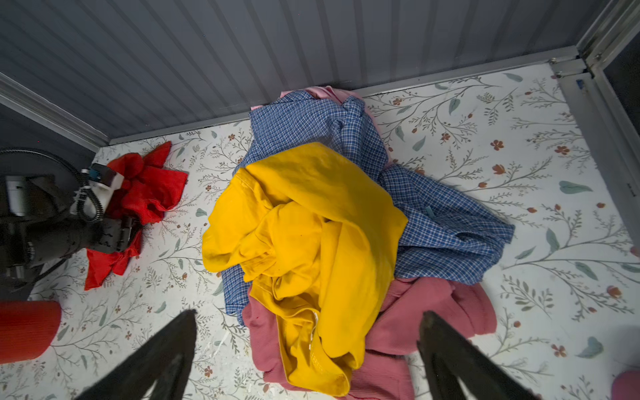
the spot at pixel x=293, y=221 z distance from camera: 0.26 meters
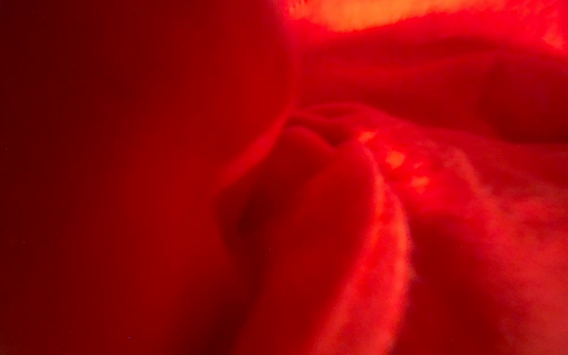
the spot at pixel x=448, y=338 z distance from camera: 0.04 meters
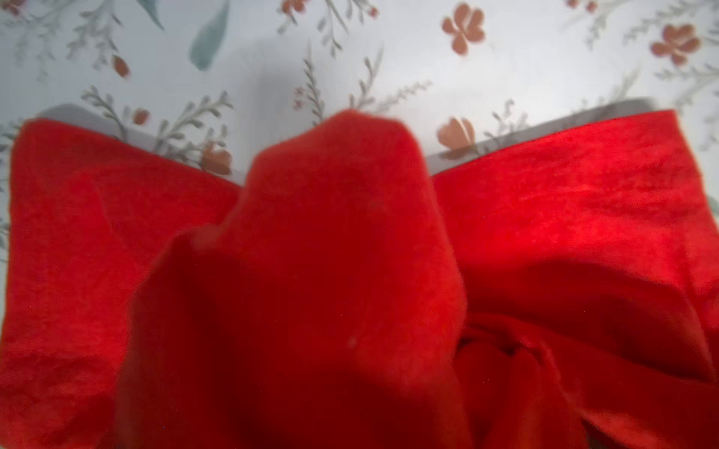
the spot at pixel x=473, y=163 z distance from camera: 0.10 meters
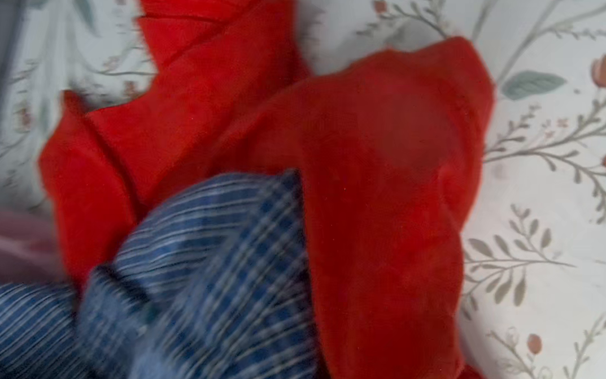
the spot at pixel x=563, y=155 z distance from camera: 0.13 meters
